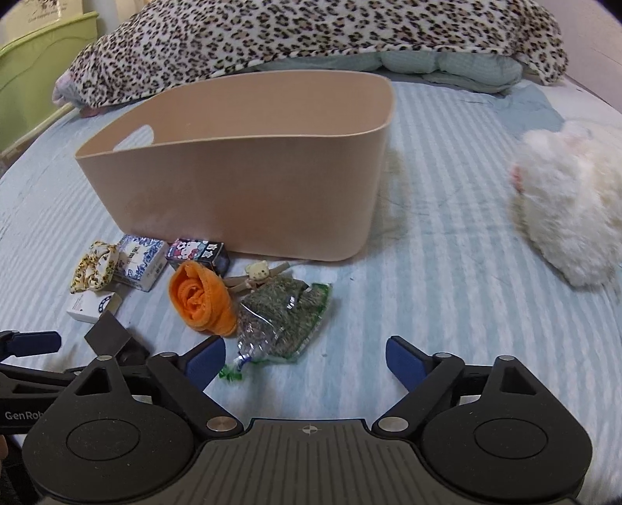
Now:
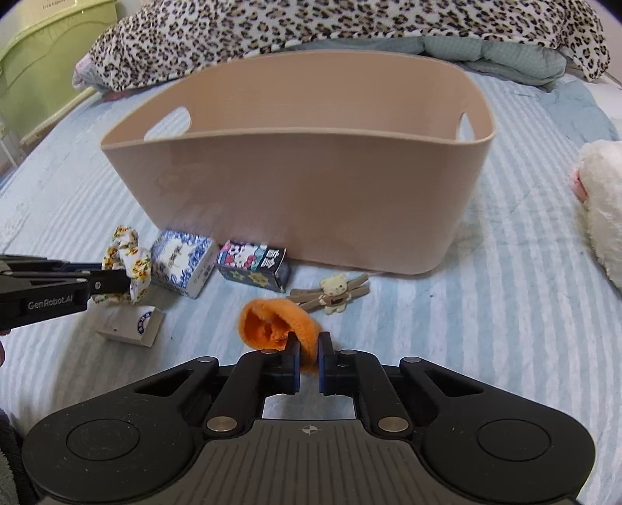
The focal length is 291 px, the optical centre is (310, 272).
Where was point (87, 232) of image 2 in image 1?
[63, 237]
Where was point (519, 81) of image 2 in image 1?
[474, 90]
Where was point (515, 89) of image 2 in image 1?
[467, 97]
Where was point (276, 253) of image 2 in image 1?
[215, 246]
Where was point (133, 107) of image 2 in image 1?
[106, 124]
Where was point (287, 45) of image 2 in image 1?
[249, 64]
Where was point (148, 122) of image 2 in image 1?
[118, 138]
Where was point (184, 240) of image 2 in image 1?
[141, 242]
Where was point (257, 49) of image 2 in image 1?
[223, 68]
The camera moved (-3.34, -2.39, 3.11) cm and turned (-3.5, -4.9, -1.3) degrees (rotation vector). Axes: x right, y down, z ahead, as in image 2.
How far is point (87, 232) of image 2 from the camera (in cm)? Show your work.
Same point in image 1: (63, 237)
Lens distortion: too large to triangulate
Estimated depth ~ 28.3 cm
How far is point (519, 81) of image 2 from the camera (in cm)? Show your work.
Same point in image 1: (474, 90)
Lens distortion: too large to triangulate
Estimated depth ~ 44.0 cm
